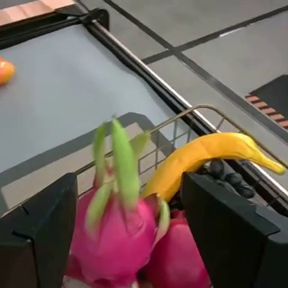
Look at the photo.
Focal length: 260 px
Input: Determine if the end effector, advanced 10 centimeters along its pointing direction, would still be short of the pink dragon fruit @ 117,233. Yes or no?
Output: no
Input: On which side, left or right, of the fingers is the yellow banana @ 209,156?
Output: Going by the photo, right.
Input: The gripper needs to line up with the pink dragon fruit @ 117,233; what side-to-side move does that take? (Unit: cm)
Output: I'd say 0.6 centimeters left.
Input: If the end effector travels 30 centimeters straight along where it's pointed, does it stop short of the yellow banana @ 209,156? Yes or no?
Output: no
